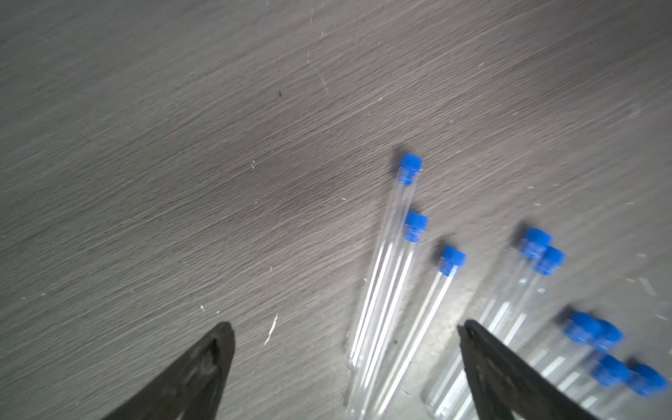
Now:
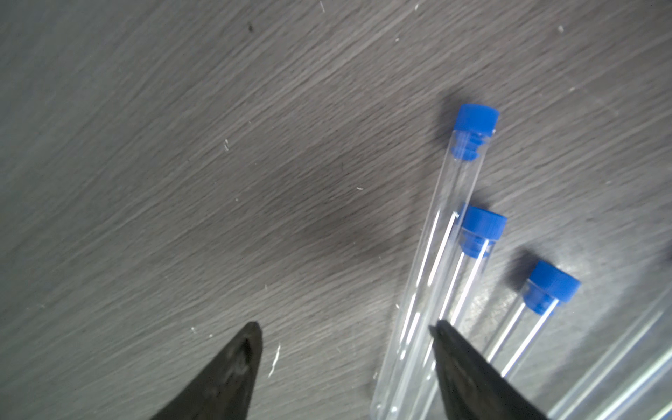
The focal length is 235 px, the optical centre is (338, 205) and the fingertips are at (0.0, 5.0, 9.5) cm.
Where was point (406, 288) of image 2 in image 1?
[371, 266]
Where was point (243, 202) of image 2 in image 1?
[261, 204]
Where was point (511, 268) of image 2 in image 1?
[432, 251]
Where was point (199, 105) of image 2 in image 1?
[236, 136]
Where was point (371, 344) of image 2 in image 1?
[346, 309]
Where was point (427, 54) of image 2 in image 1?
[385, 124]
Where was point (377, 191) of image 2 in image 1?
[354, 201]
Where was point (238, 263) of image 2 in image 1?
[250, 250]
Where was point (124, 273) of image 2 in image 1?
[144, 260]
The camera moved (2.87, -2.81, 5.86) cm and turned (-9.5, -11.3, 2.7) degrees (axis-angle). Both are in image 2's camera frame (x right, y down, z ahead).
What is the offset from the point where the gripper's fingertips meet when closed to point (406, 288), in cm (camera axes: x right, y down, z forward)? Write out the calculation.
Match in image 1: (371, 266)
Lens distortion: small
Without the rotation = (371, 266) rotated by (9.5, 11.3, -2.7) degrees = (421, 225)
Disparity in y = 225 - 288 = -63 px
Pixels from centre = 225 - 205 = 20 px
Depth = (focal length · move down - pixels from centre · move ahead) / disparity = (235 · (-2.81) - 20 · 5.86) / (-63) = (-660.35 - 117.2) / (-63) = -777.55 / (-63) = 12.3 cm
Right of the camera ≈ 3.6 cm
Down from the camera ≈ 4.1 cm
From the fingertips = (right, down, depth) - fingertips = (3.6, 4.1, 12.3) - (0.0, 5.0, 9.5) = (3.6, -0.9, 2.8) cm
Would closing now pinch that exact spot? no
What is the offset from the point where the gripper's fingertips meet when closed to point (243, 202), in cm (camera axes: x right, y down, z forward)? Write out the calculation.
Match in image 1: (261, 204)
Lens distortion: small
Without the rotation = (261, 204) rotated by (9.5, 11.3, -2.7) degrees = (308, 168)
Disparity in x = 308 - 243 = 65 px
Pixels from centre = 308 - 338 = -30 px
Depth = (focal length · move right - pixels from centre · move ahead) / disparity = (235 · 2.87 - (-30) · 5.86) / 65 = (674.45 - (-175.8)) / 65 = 850.25 / 65 = 13.1 cm
Right of the camera = (x - centre x) · depth / focal length = (243 - 338) · 13.1 / 235 = -5.3 cm
Down from the camera = (y - centre y) · depth / focal length = (202 - 205) · 13.1 / 235 = -0.2 cm
From the fingertips = (right, down, depth) - fingertips = (-5.3, -0.2, 13.1) - (0.0, 5.0, 9.5) = (-5.3, -5.2, 3.6) cm
Would closing now pinch that exact spot? no
